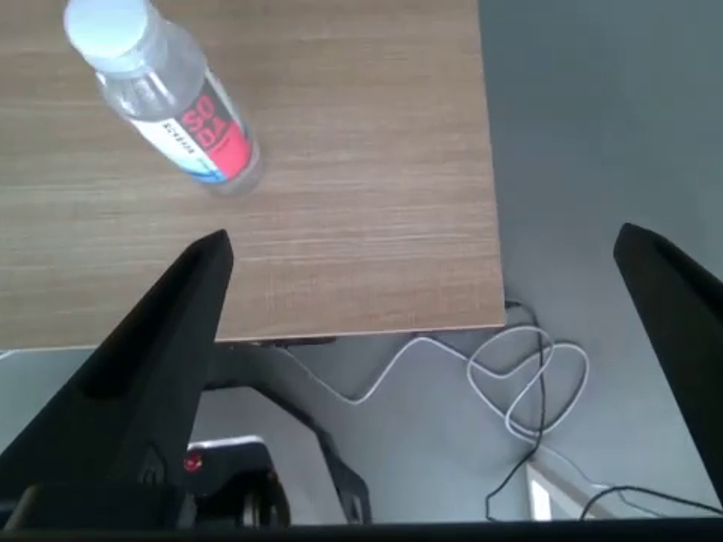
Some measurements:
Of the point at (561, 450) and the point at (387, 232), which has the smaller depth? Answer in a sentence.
The closer one is the point at (387, 232).
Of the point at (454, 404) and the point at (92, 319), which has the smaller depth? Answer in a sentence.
The closer one is the point at (92, 319).
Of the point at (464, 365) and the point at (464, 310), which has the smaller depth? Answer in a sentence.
The closer one is the point at (464, 310).
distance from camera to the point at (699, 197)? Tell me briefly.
Maybe 116.7 cm.
